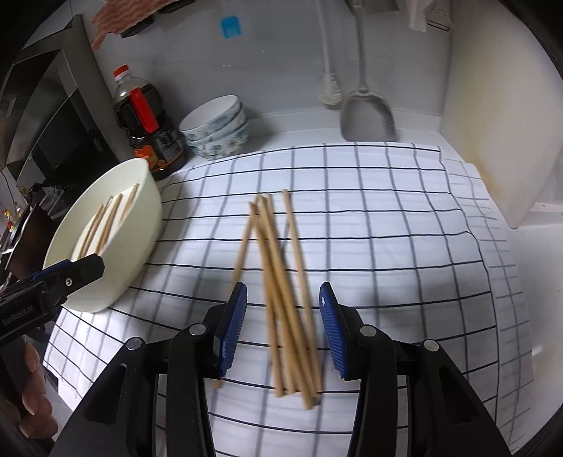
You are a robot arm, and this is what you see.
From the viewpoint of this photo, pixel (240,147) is 35.6 centimeters away.
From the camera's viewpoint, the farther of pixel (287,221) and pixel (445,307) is pixel (287,221).
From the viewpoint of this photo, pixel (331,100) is 32.9 centimeters away.
